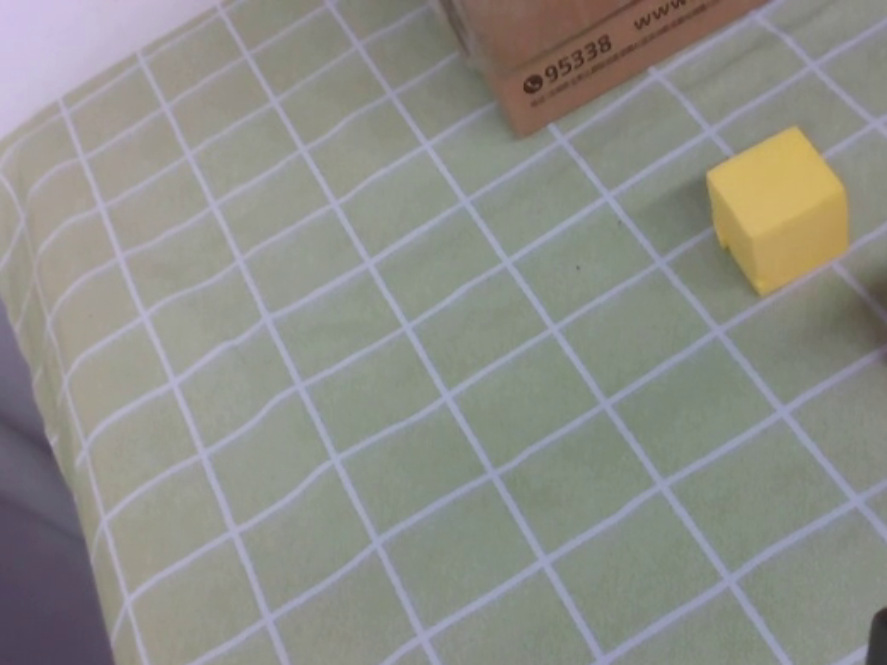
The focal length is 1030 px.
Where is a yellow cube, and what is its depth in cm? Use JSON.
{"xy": [778, 207], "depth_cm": 34.2}
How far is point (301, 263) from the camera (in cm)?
43.6
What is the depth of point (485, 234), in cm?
41.6
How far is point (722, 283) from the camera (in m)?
0.375
